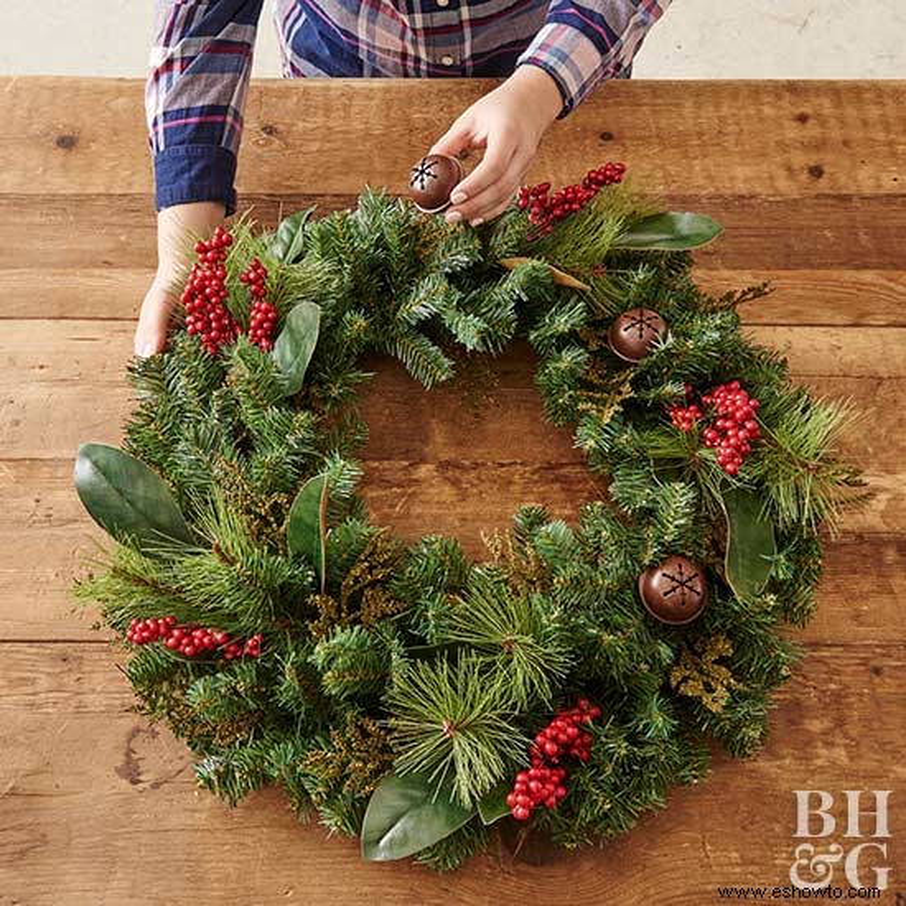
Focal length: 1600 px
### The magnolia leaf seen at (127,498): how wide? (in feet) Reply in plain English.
About 0.2 feet across.

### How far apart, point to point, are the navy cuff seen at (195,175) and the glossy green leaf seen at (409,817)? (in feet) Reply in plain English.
Roughly 2.2 feet.

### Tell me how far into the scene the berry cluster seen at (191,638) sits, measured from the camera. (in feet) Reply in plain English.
Maybe 4.4 feet.

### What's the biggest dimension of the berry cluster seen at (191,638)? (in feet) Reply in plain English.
0.4 feet, roughly.

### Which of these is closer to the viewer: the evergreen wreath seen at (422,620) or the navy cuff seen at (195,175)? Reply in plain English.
The evergreen wreath, I think.

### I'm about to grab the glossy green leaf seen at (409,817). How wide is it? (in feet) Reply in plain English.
About 0.2 feet.

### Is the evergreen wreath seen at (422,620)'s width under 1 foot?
No

